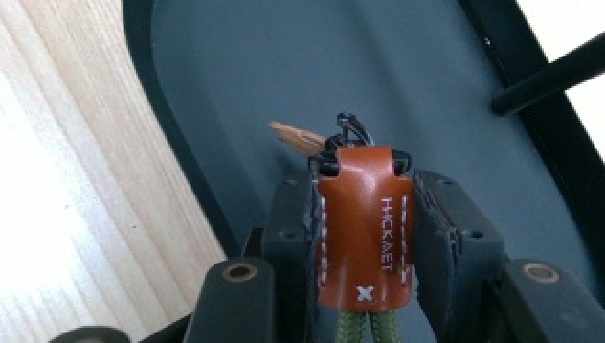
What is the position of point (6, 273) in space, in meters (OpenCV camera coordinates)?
(-0.129, 0.045, 0.189)

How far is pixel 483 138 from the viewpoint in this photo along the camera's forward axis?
0.19m

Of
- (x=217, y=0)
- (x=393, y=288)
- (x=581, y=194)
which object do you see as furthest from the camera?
(x=217, y=0)

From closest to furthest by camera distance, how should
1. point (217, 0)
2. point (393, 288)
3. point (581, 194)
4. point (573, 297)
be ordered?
point (573, 297)
point (393, 288)
point (581, 194)
point (217, 0)

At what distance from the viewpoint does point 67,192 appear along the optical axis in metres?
0.19

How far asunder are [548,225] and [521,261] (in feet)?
0.47

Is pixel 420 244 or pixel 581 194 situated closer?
pixel 420 244

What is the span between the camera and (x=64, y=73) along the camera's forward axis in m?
0.20

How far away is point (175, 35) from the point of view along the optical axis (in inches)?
7.83

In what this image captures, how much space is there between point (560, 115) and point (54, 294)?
0.765 feet

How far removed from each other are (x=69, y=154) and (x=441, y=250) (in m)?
0.18

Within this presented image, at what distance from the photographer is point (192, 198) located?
192mm

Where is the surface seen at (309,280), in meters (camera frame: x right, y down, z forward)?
(0.001, 0.020, 0.075)

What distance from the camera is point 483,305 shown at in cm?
7.2

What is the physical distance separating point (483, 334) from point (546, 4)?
19.3 centimetres

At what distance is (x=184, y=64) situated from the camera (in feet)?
0.65

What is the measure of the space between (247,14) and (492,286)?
17.1cm

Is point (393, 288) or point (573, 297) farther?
point (393, 288)

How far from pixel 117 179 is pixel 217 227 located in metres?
0.05

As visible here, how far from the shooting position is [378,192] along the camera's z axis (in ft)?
0.29

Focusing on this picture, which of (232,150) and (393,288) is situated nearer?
(393,288)

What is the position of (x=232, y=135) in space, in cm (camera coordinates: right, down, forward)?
(-3.2, -1.7, 19.4)

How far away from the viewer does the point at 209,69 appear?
19.7 centimetres
